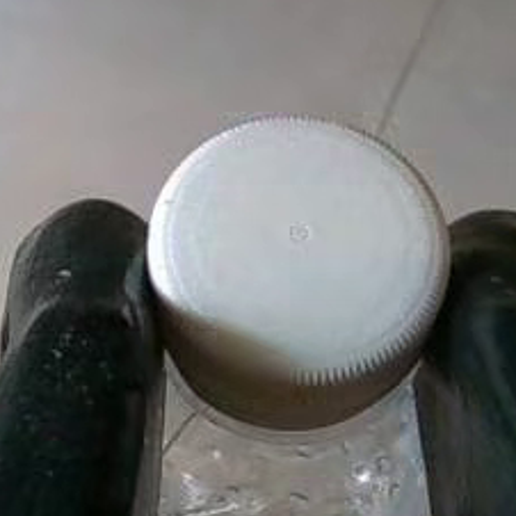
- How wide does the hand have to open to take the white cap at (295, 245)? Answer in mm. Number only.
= 26
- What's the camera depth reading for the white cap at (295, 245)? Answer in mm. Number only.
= 83
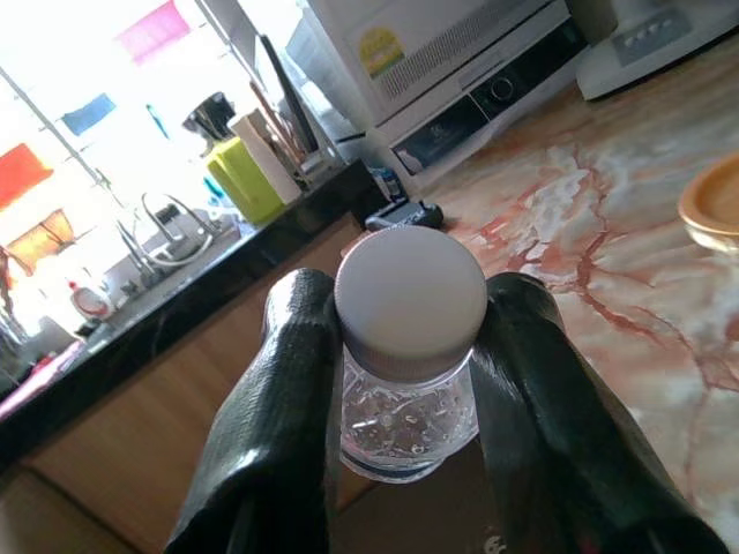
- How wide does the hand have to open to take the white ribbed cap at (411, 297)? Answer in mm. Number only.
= 28
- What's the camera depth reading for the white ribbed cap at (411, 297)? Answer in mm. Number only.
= 87
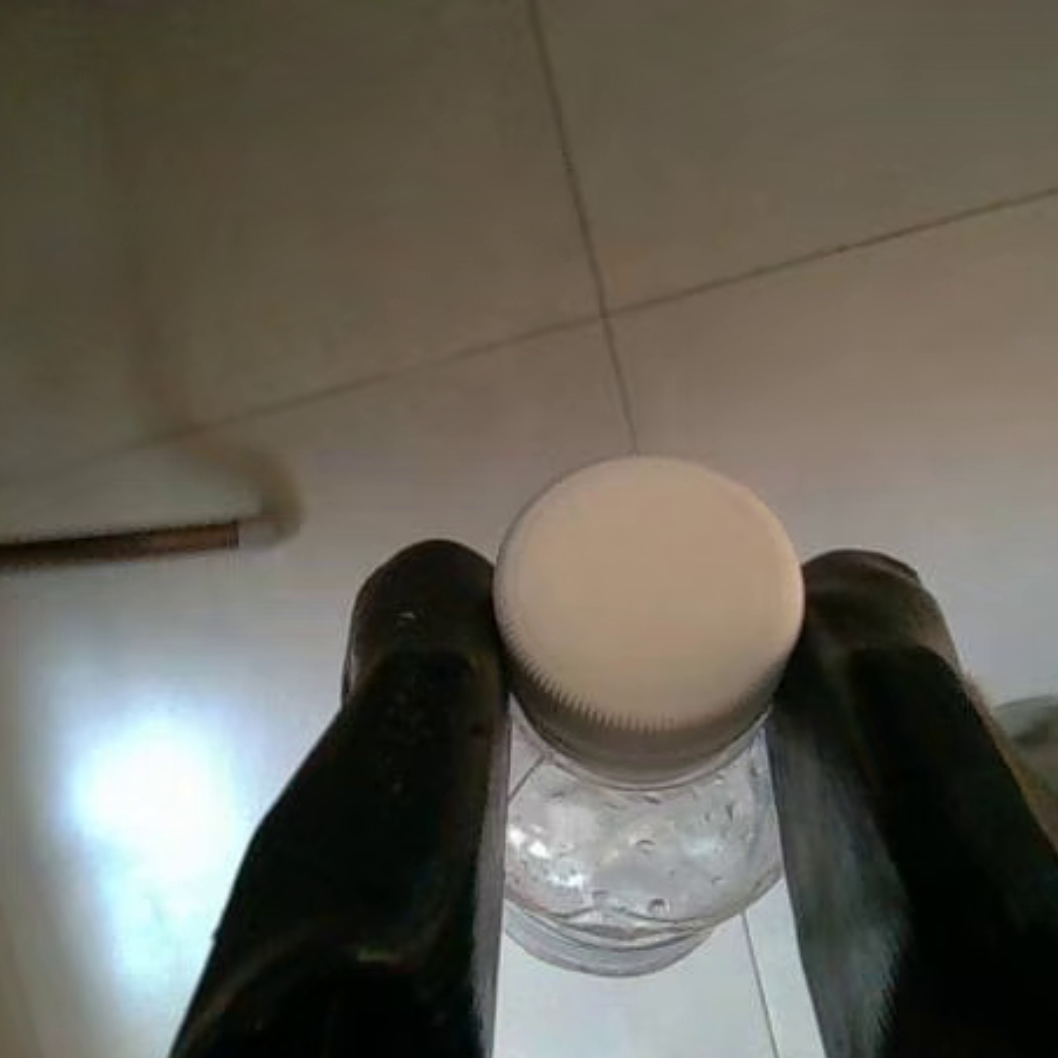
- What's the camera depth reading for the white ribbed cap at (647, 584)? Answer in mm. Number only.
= 84
